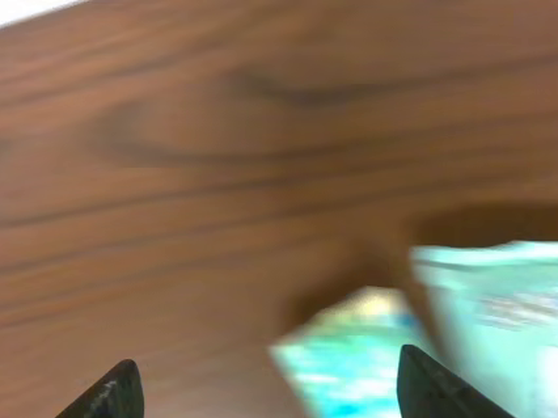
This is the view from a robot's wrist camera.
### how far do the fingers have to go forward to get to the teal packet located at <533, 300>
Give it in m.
0.09 m

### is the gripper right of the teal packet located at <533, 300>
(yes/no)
No

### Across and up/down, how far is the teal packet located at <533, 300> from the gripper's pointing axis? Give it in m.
Right: 0.13 m / down: 0.04 m

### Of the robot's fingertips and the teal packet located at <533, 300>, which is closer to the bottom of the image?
The robot's fingertips

